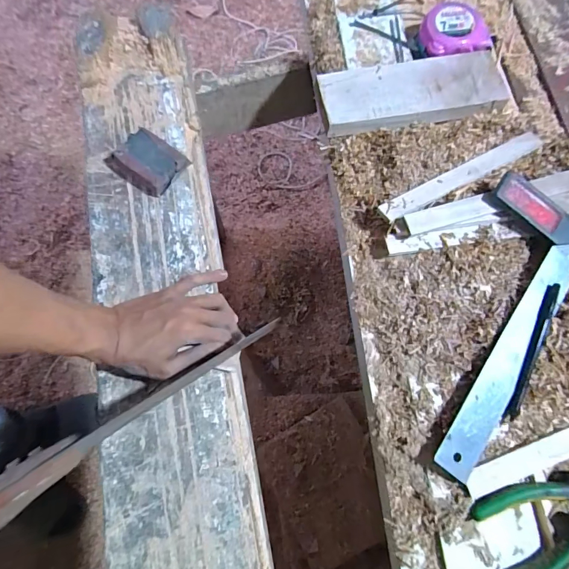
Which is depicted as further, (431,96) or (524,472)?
(431,96)

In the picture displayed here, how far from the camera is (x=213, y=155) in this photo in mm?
1138

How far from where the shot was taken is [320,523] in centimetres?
65.2

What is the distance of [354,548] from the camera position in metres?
0.636

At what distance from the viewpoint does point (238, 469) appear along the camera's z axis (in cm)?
35.1

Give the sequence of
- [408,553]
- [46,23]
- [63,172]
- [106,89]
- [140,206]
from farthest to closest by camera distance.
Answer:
[46,23] → [63,172] → [106,89] → [140,206] → [408,553]

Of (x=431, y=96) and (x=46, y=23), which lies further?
(x=46, y=23)

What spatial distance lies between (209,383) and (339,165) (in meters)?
0.294

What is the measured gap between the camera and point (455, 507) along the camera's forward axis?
340 mm

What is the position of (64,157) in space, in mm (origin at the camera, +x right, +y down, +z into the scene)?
(-674, -391, 1130)

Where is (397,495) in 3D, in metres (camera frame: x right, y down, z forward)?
(0.109, 0.204, 0.356)

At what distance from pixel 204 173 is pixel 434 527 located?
1.538ft

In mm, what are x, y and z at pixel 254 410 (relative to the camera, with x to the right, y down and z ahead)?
(-63, 264, 773)

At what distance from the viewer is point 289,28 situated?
4.274ft

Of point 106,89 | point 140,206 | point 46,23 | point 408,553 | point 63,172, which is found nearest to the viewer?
point 408,553

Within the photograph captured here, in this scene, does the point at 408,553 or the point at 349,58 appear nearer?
the point at 408,553

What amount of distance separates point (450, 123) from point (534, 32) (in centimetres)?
19.4

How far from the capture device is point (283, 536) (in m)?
0.688

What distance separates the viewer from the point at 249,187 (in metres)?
1.072

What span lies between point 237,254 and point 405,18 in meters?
0.560

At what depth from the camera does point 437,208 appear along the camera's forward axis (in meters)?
0.399

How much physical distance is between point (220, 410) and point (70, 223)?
966mm

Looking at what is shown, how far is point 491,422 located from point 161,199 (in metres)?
0.422
